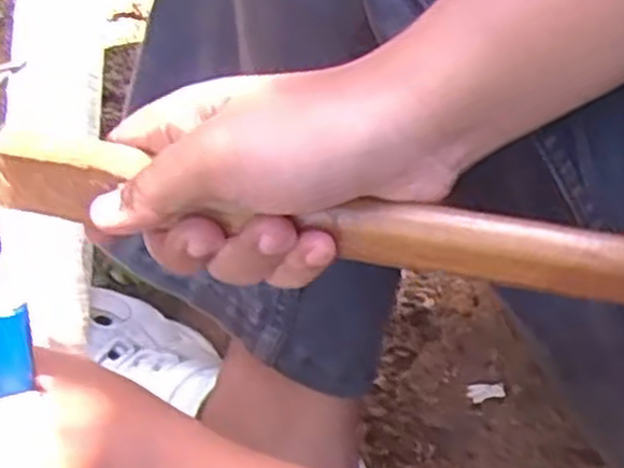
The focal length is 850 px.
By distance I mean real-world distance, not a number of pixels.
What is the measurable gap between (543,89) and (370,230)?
0.078 meters

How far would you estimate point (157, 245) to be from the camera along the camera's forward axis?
330 mm

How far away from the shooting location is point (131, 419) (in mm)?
367

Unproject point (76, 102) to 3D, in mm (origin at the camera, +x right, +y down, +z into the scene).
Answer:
(-160, -89, 577)

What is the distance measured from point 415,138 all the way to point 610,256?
0.266 feet

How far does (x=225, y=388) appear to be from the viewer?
1.535ft

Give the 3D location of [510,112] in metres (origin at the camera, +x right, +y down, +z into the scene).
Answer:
(0.069, -0.042, 0.297)

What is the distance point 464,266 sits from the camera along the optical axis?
1.012 feet

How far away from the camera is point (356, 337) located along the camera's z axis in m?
0.442

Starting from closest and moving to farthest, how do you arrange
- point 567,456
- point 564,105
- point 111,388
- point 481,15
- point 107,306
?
point 481,15
point 564,105
point 111,388
point 567,456
point 107,306

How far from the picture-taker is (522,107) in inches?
11.69

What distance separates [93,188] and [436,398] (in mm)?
305

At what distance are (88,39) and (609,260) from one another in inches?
16.18

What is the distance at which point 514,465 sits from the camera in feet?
1.631

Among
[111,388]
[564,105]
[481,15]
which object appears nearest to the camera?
[481,15]

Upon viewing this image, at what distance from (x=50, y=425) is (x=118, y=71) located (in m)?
0.298

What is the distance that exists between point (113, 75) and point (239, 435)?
0.886ft

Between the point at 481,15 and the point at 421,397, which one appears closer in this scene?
the point at 481,15

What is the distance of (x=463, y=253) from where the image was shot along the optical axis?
0.307m

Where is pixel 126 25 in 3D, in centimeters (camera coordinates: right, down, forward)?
(-12.9, -14.5, 58.9)

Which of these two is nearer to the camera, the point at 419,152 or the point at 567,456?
the point at 419,152

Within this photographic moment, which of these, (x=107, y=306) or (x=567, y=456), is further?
(x=107, y=306)

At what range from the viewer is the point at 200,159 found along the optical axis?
0.281 meters
